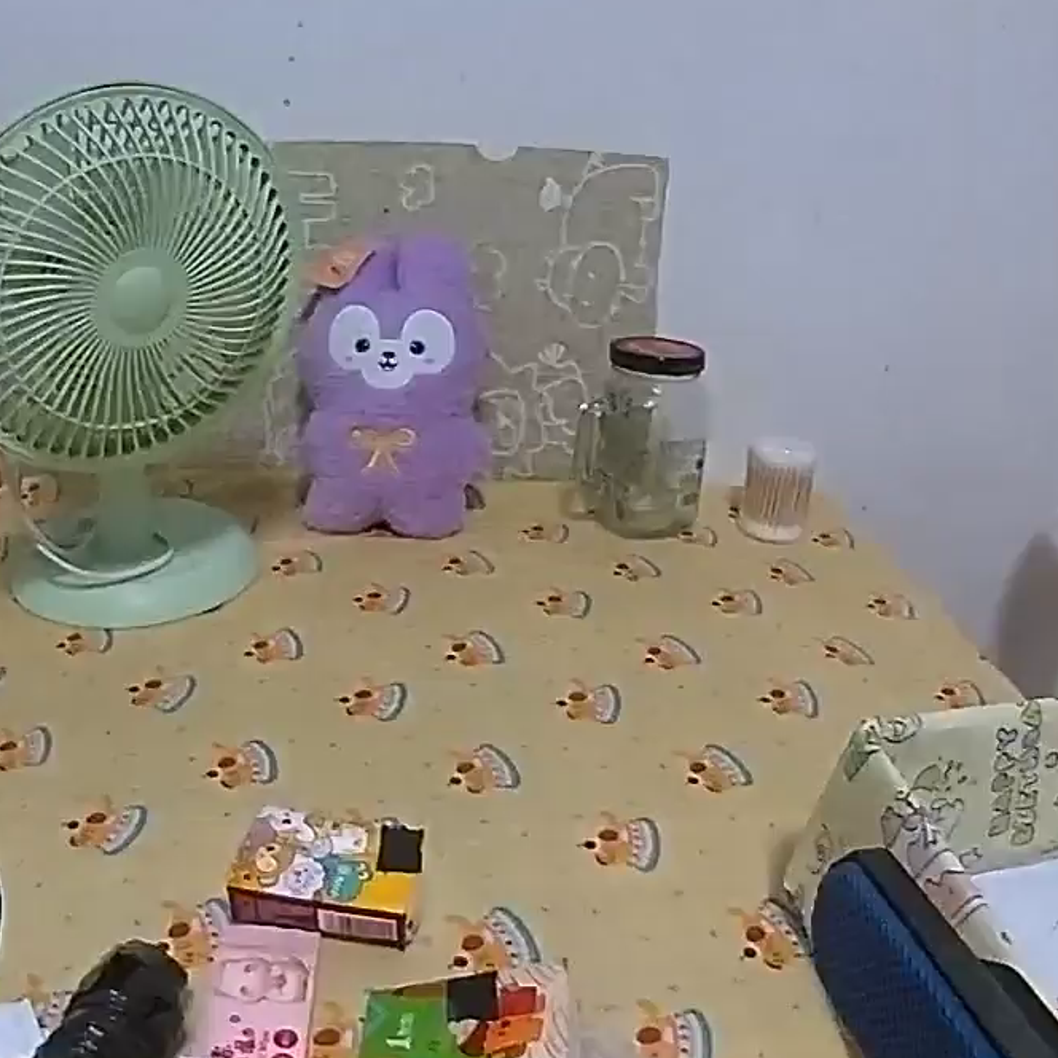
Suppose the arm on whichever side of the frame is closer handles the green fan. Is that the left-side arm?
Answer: Yes
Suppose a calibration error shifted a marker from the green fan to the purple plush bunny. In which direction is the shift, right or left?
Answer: Right
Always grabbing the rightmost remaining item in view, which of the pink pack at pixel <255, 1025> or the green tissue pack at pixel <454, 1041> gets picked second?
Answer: The pink pack
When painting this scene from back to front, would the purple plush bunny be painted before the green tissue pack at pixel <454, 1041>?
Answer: Yes
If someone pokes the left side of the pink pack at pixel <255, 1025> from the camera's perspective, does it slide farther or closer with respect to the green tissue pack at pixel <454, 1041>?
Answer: Closer
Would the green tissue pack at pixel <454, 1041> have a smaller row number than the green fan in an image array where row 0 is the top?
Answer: No
